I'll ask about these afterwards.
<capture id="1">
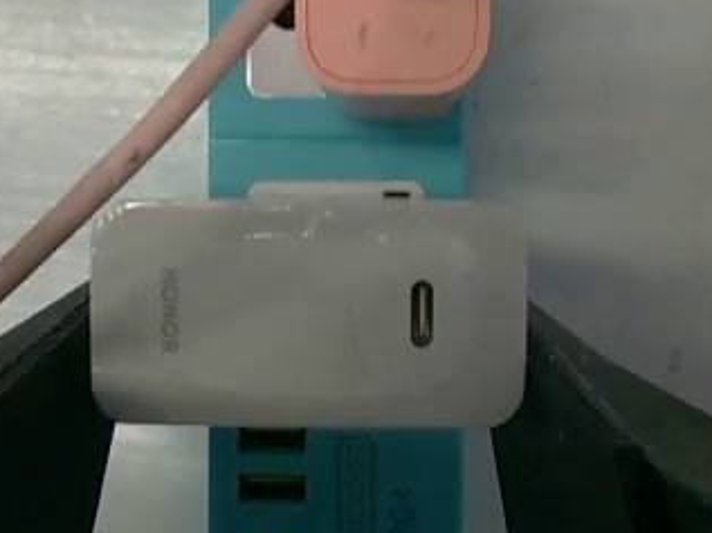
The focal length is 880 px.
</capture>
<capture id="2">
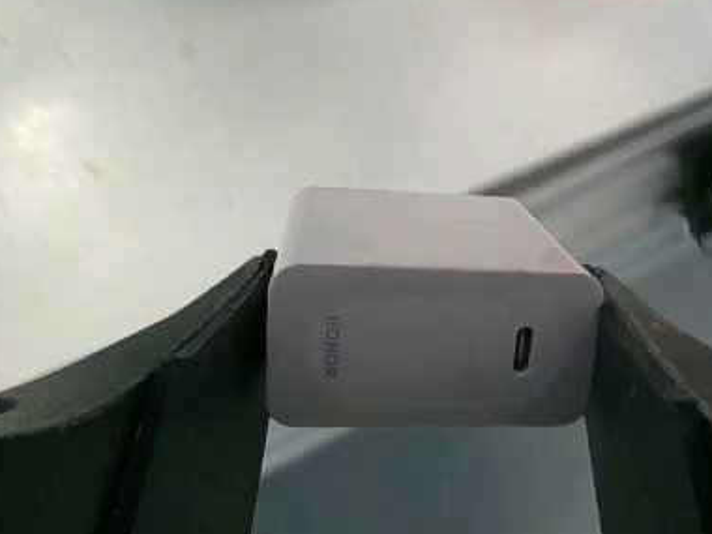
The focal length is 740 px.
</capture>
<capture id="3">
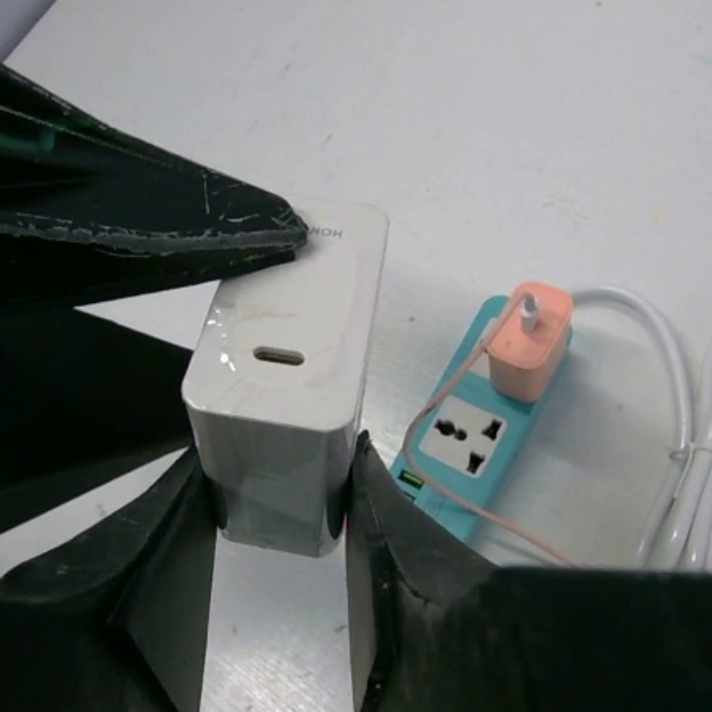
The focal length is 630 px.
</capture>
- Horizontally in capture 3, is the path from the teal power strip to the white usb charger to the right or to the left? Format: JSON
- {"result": "left"}
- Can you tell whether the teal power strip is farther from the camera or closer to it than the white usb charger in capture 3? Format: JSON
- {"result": "farther"}
